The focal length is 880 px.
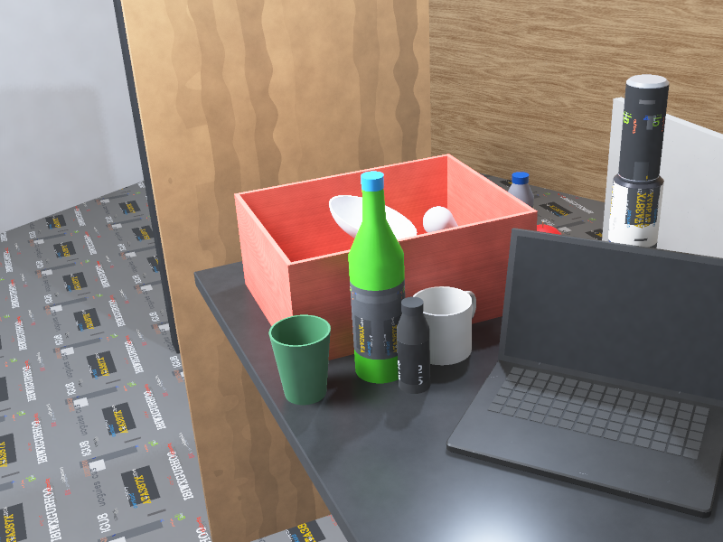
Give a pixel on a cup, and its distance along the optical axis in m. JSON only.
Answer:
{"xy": [302, 360], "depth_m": 1.177}

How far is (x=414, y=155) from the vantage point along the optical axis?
1.982m

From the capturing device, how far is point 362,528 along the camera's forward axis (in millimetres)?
1001

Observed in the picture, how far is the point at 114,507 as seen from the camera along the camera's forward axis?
238.5cm

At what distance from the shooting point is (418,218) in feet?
5.333

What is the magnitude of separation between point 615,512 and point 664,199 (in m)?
0.930

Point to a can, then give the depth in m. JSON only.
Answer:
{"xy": [635, 212], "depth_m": 1.184}

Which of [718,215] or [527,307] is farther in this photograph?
[718,215]

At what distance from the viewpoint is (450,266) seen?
1.332 metres

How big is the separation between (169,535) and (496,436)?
4.658ft

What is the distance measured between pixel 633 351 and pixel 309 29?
0.953m

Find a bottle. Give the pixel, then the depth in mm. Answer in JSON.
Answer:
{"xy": [413, 347], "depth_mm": 1196}

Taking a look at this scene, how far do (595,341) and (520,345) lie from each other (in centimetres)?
10.6

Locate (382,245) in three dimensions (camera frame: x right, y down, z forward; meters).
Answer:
(0.028, -0.034, 1.174)

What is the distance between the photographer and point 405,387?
123.2cm

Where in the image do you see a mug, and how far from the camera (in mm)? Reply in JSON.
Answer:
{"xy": [448, 327], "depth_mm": 1264}

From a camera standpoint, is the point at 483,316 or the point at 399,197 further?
the point at 399,197

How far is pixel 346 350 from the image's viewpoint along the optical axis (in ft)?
4.344

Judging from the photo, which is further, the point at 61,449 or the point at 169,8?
the point at 61,449

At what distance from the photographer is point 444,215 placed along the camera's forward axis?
1497 millimetres

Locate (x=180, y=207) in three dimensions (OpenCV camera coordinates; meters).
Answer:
(-0.371, -0.130, 1.808)
